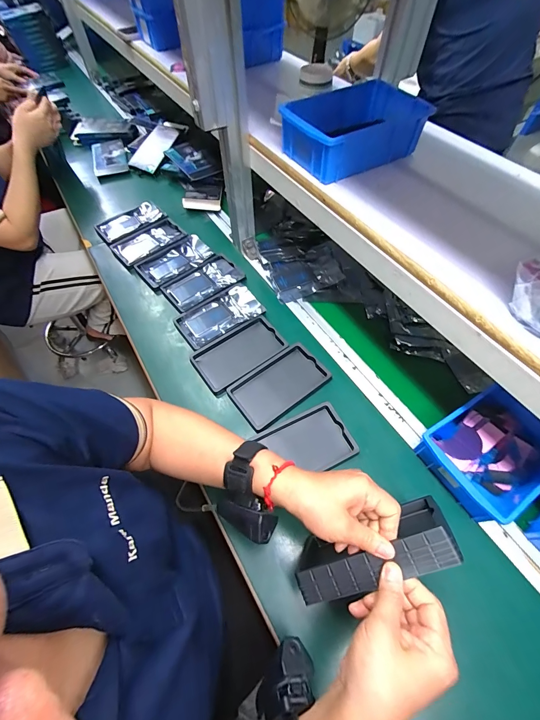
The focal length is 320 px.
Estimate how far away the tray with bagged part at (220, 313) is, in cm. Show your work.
Edge pixels: (183, 337), (254, 296)
True size ≈ 16.0 cm
Size in pixels = sqrt((254 - 183)^2 + (337 - 296)^2) = 82 px
Depth = focal length * true size / size in pixels = 320 * 16.0 / 82 = 62.4 cm
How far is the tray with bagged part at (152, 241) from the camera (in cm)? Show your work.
Edge pixels: (117, 258), (179, 227)
True size ≈ 16.1 cm
Size in pixels = sqrt((179 - 117)^2 + (258 - 227)^2) = 69 px
Depth = focal length * true size / size in pixels = 320 * 16.1 / 69 = 74.7 cm
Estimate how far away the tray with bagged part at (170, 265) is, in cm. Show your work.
Edge pixels: (144, 281), (206, 244)
True size ≈ 16.0 cm
Size in pixels = sqrt((206 - 144)^2 + (281 - 244)^2) = 72 px
Depth = focal length * true size / size in pixels = 320 * 16.0 / 72 = 71.1 cm
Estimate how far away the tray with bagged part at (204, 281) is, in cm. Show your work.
Edge pixels: (171, 303), (234, 265)
True size ≈ 15.6 cm
Size in pixels = sqrt((234 - 171)^2 + (303 - 265)^2) = 74 px
Depth = focal length * true size / size in pixels = 320 * 15.6 / 74 = 67.5 cm
